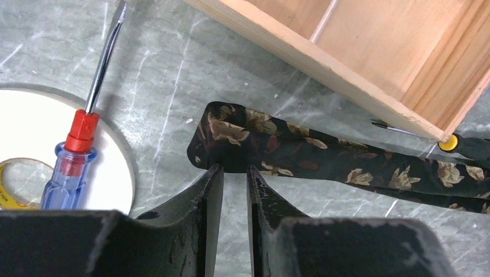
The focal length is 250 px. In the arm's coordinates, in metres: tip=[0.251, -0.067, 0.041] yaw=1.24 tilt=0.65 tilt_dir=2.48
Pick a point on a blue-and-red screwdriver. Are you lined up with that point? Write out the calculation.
Blue-and-red screwdriver: pixel (63, 194)
Spot straight below the gripper: (229, 159)
Gap right in the picture ~ -0.097 m
Gap up in the picture ~ -0.012 m
Picture right, in the arm's axes = (cos(yaw), sin(yaw)) = (cos(1.24), sin(1.24)) = (0.325, 0.946)
Picture up, in the arm's axes = (-sin(yaw), cos(yaw)) = (-0.946, 0.325)
Move = gap right * picture right + gap up * picture up = -0.097 * (0.325, 0.946) + (-0.012) * (-0.946, 0.325) = (-0.020, -0.096) m
Goal = tip + move = (0.251, -0.067) + (-0.020, -0.096) = (0.231, -0.163) m
Length of the move = sqrt((-0.020)**2 + (-0.096)**2) = 0.098 m
Lined up (within 0.02 m)? 0.098 >= 0.02, so no
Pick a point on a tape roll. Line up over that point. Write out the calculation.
Tape roll: pixel (36, 112)
Spot straight below the gripper: (229, 159)
Gap right in the picture ~ -0.110 m
Gap up in the picture ~ 0.033 m
Picture right, in the arm's axes = (cos(yaw), sin(yaw)) = (cos(1.24), sin(1.24)) = (0.325, 0.946)
Picture up, in the arm's axes = (-sin(yaw), cos(yaw)) = (-0.946, 0.325)
Move = gap right * picture right + gap up * picture up = -0.110 * (0.325, 0.946) + 0.033 * (-0.946, 0.325) = (-0.067, -0.093) m
Goal = tip + move = (0.251, -0.067) + (-0.067, -0.093) = (0.184, -0.160) m
Length of the move = sqrt((-0.067)**2 + (-0.093)**2) = 0.115 m
Lined up to begin with (within 0.02 m)? 0.115 >= 0.02, so no
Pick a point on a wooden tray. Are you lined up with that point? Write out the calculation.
Wooden tray: pixel (397, 52)
Spot straight below the gripper: (229, 159)
Gap right in the picture ~ 0.126 m
Gap up in the picture ~ 0.071 m
Picture right, in the arm's axes = (cos(yaw), sin(yaw)) = (cos(1.24), sin(1.24)) = (0.325, 0.946)
Picture up, in the arm's axes = (-sin(yaw), cos(yaw)) = (-0.946, 0.325)
Move = gap right * picture right + gap up * picture up = 0.126 * (0.325, 0.946) + 0.071 * (-0.946, 0.325) = (-0.026, 0.142) m
Goal = tip + move = (0.251, -0.067) + (-0.026, 0.142) = (0.225, 0.075) m
Length of the move = sqrt((-0.026)**2 + 0.142**2) = 0.144 m
Lined up (within 0.02 m)? 0.144 >= 0.02, so no
